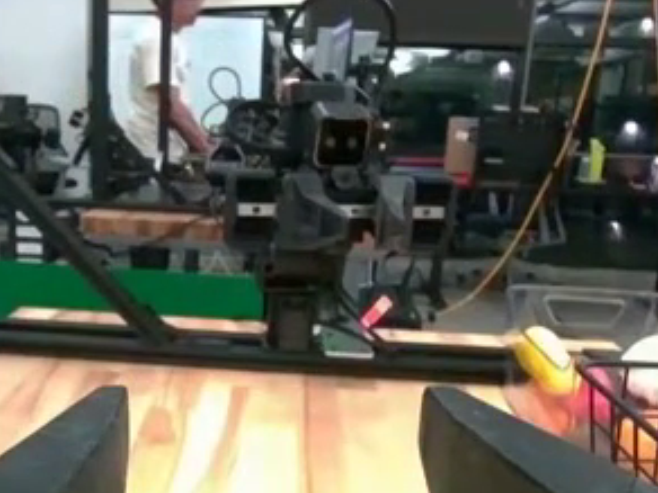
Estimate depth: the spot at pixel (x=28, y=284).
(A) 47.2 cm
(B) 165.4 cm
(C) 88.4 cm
B

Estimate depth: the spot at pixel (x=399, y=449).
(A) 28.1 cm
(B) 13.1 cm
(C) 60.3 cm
C

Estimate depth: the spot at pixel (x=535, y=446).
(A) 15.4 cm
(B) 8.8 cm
B

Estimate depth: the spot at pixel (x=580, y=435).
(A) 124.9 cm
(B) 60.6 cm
B

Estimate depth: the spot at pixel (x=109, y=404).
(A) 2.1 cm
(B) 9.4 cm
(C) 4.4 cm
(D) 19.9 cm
B

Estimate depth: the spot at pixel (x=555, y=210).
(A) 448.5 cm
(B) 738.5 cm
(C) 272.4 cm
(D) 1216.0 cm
A

